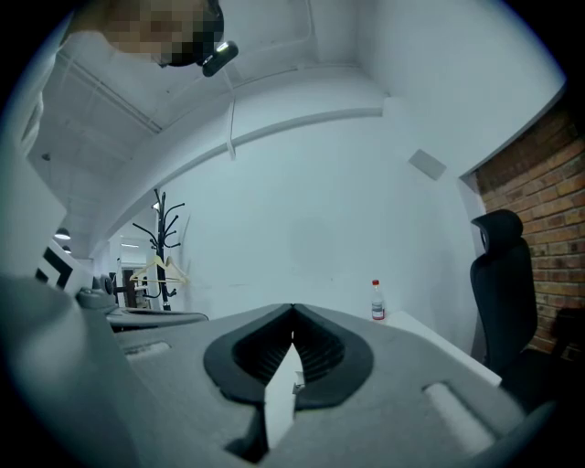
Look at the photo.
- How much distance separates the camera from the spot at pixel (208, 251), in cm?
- 91.6 cm
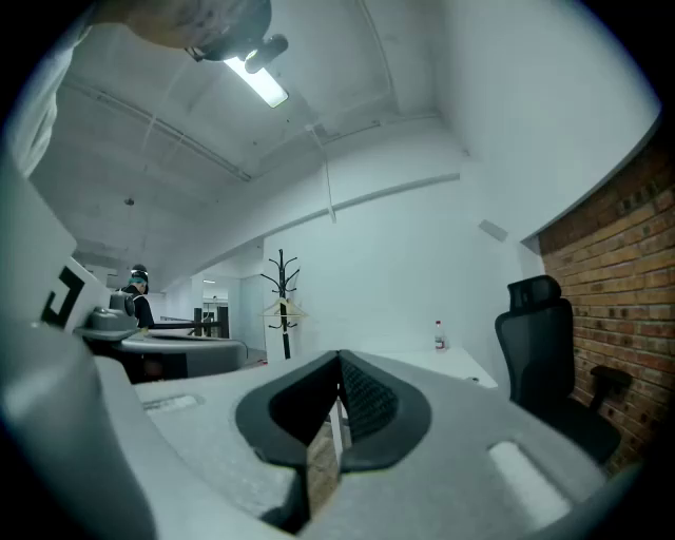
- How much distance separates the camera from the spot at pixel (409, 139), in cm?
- 134.2 cm
